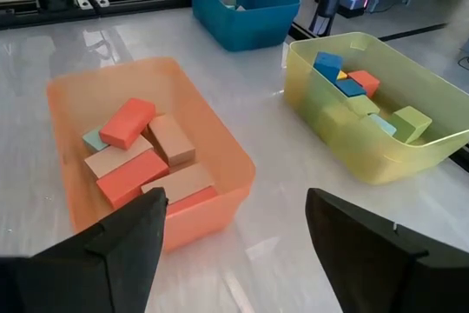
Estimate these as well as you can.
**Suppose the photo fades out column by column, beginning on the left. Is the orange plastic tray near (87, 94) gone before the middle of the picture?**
Yes.

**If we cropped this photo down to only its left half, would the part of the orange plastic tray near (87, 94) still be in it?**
Yes.

